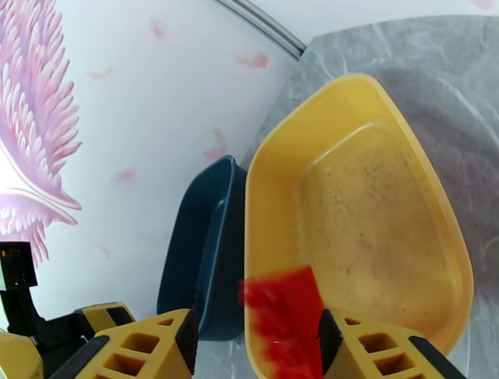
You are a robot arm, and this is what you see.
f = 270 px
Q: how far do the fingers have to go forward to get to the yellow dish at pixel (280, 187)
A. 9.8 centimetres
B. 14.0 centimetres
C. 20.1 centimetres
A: C.
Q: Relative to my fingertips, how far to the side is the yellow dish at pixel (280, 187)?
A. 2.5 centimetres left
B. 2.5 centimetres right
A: B.
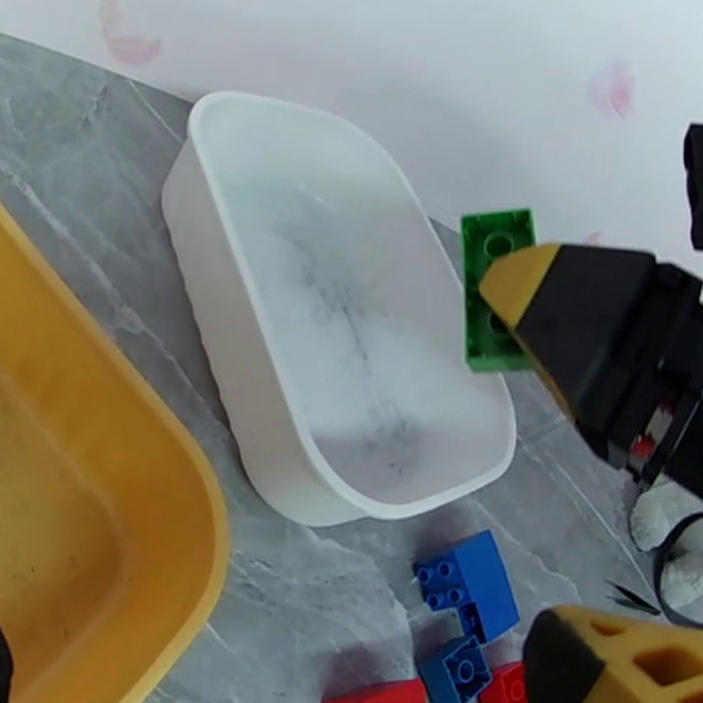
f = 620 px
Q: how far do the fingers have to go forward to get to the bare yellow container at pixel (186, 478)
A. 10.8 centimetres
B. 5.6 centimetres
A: A.
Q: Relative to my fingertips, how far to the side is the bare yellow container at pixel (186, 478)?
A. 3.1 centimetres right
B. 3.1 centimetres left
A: B.
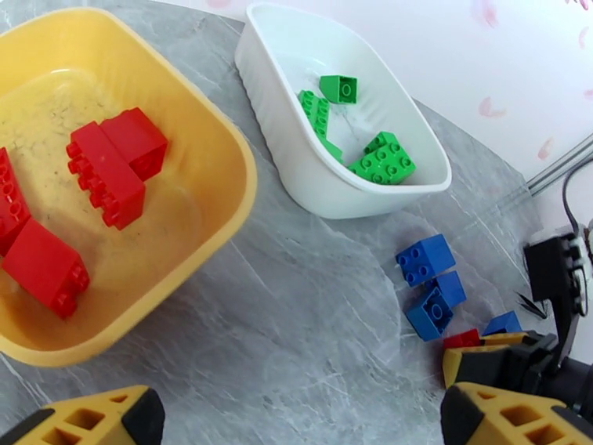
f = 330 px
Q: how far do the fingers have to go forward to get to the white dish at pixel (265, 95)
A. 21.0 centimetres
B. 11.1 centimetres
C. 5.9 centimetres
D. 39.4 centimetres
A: A.
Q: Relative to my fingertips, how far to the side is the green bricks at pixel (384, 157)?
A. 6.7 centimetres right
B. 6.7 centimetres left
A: A.
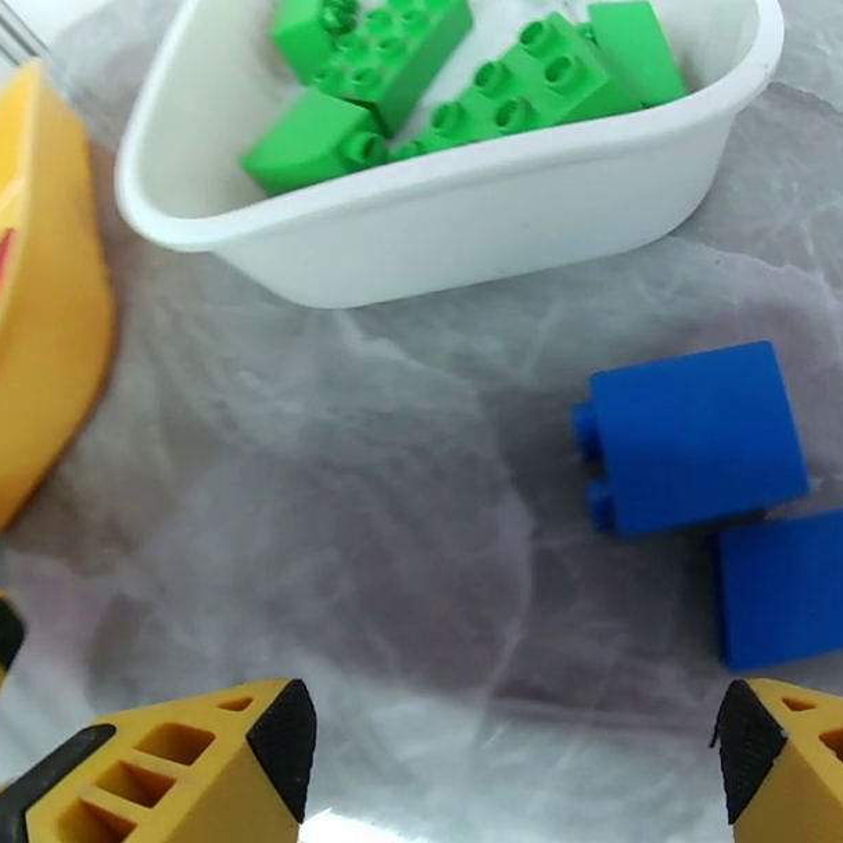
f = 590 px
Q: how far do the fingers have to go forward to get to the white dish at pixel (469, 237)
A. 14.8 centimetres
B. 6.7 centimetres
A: B.
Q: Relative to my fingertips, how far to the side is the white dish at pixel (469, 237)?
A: 1.1 centimetres left
